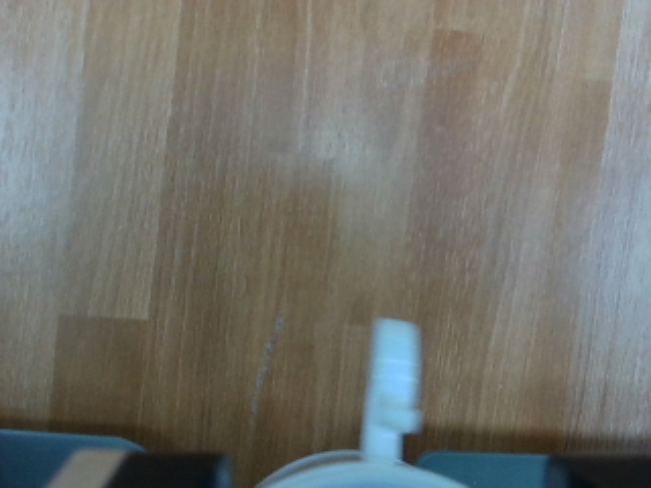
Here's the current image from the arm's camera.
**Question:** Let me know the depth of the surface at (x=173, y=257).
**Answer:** ~0.201 meters.

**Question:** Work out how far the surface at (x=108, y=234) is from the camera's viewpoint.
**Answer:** ~0.198 meters.

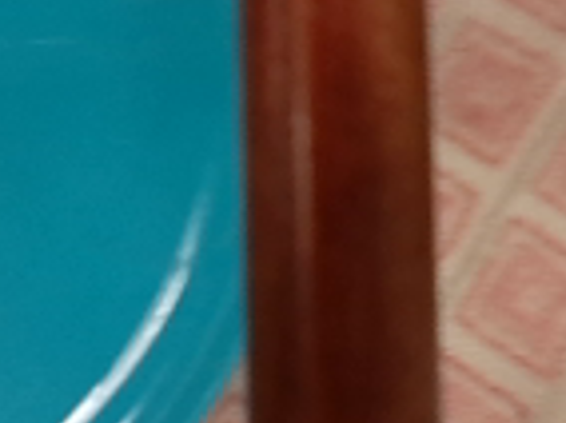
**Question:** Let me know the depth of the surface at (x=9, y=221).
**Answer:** ~0.177 meters.

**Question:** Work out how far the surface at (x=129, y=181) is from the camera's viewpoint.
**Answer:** ~0.177 meters.

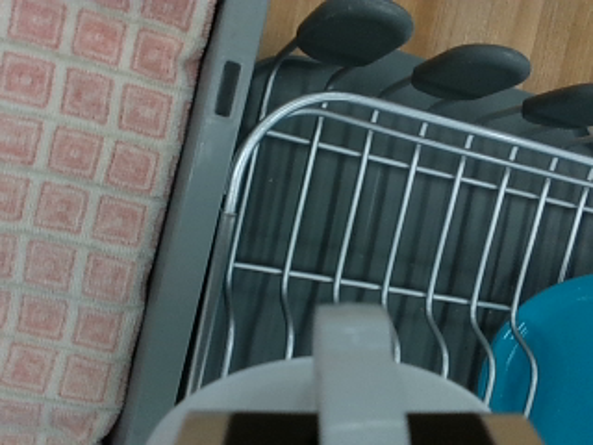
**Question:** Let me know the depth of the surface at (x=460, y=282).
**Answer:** ~0.367 meters.

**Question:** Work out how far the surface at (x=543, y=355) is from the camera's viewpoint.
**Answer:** ~0.350 meters.

